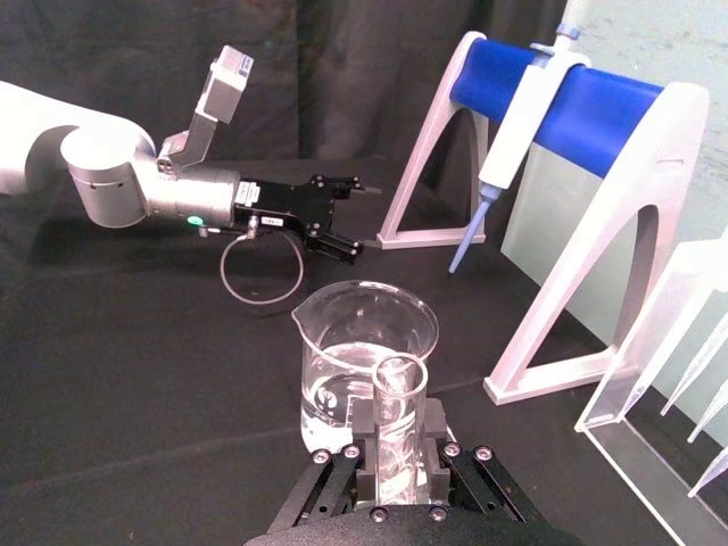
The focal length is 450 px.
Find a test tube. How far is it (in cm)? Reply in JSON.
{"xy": [400, 374], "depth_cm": 14.5}
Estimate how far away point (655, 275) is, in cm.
37.4
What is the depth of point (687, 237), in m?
0.678
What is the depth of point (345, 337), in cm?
35.3
